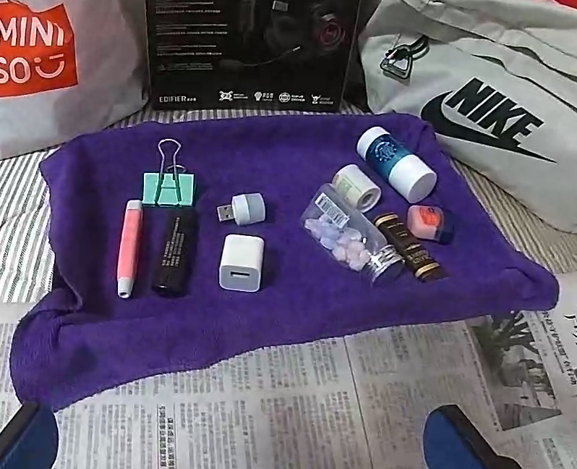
i need the depth for the point at (218,349)
[cm]
Answer: around 25.9 cm
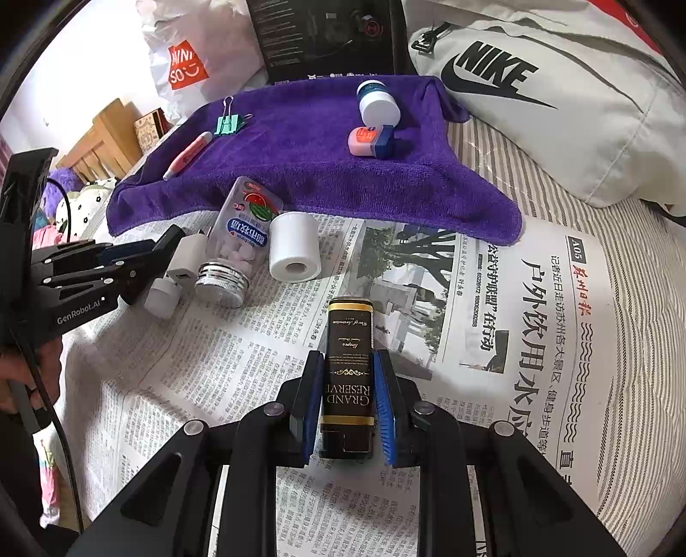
i need the depth for the point at (376,424)
[cm]
Answer: around 10.6 cm
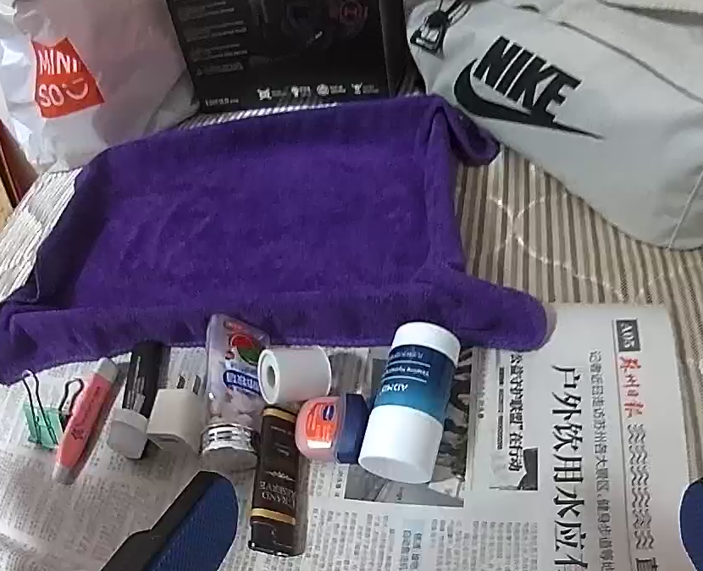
i need the depth for the point at (515,496)
[cm]
Answer: around 22.7 cm
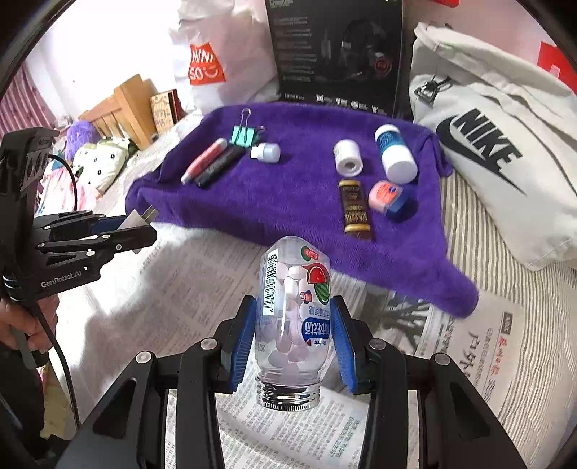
i need the depth for the point at (163,215)
[cm]
Answer: around 22.9 cm
